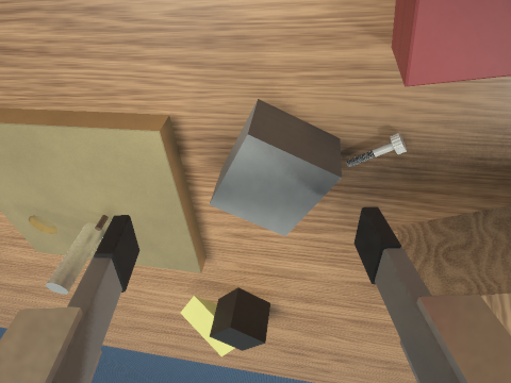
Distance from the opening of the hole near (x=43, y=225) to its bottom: 6 millimetres
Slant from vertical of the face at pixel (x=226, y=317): 0°
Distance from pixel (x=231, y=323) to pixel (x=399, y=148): 196 millimetres
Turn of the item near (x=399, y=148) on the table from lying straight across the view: 37°
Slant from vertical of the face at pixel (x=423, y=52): 90°
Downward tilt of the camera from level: 44°
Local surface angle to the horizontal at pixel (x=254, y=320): 90°
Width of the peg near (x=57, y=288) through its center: 14 millimetres
